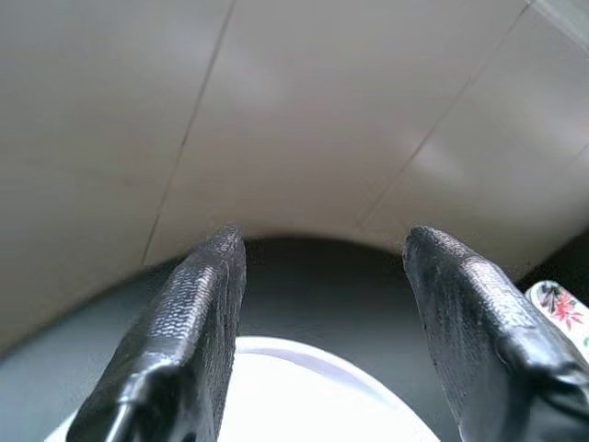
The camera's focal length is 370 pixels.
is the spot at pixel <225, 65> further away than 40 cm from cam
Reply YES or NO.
NO
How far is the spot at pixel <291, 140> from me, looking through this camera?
Depth: 28.0 cm.
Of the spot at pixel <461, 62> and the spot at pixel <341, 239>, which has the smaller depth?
The spot at pixel <461, 62>.
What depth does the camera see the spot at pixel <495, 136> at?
Somewhere near 33.9 cm.
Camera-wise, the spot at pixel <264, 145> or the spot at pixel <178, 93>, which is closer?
The spot at pixel <178, 93> is nearer.
